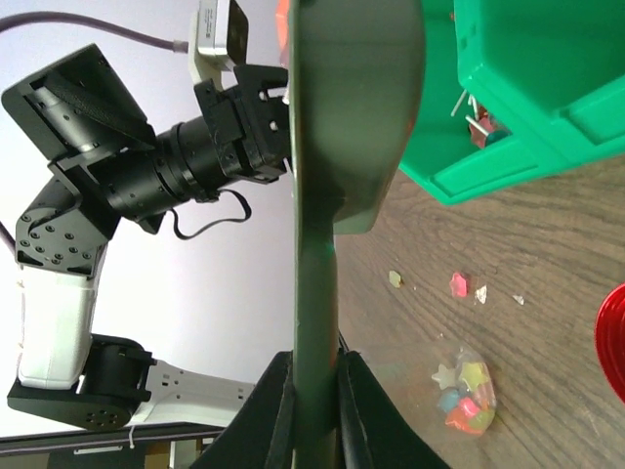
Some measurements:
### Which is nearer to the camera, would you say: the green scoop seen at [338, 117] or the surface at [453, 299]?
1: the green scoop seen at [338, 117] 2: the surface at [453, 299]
1

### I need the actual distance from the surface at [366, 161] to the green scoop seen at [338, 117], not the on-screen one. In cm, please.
1.4 cm

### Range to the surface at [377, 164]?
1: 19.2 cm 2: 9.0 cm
2

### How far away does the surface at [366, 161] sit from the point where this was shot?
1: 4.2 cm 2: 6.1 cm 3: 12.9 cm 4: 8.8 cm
4

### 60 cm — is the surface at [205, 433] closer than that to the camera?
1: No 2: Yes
1

